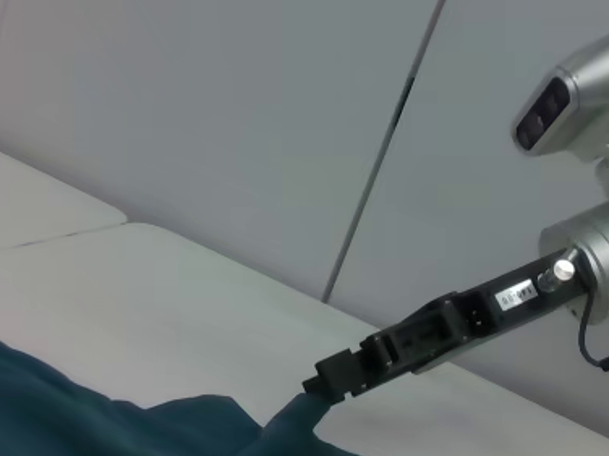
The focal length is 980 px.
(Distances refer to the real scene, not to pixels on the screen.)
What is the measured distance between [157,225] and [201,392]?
1.083 feet

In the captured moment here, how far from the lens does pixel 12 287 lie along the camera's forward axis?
0.630 meters

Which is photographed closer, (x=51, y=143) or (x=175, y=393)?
(x=175, y=393)

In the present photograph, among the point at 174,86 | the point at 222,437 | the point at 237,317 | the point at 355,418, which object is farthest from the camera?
the point at 174,86

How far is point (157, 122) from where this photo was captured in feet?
2.905

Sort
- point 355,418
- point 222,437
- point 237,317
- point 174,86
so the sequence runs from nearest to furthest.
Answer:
1. point 222,437
2. point 355,418
3. point 237,317
4. point 174,86

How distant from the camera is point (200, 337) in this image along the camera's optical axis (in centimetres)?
66.8

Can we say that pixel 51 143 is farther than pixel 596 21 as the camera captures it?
Yes

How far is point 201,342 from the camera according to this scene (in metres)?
0.663

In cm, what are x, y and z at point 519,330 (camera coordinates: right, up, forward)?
(17.4, -8.3, 81.3)

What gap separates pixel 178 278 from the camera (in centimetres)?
76.5

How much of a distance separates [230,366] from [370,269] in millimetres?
233

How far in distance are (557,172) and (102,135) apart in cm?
40.5

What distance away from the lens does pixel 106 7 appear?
887 mm

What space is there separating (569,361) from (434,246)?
13.9 centimetres

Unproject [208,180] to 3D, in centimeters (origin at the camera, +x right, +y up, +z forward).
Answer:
(-8.6, 4.3, 87.8)

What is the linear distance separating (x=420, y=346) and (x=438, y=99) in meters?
0.334

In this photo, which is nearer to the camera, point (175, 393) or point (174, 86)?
point (175, 393)

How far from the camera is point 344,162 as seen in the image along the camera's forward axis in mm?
840

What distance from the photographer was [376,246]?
840 millimetres

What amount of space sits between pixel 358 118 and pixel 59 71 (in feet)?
0.951

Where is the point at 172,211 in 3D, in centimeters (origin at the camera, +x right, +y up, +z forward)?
(-12.0, 1.5, 89.1)

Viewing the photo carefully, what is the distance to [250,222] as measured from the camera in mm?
871
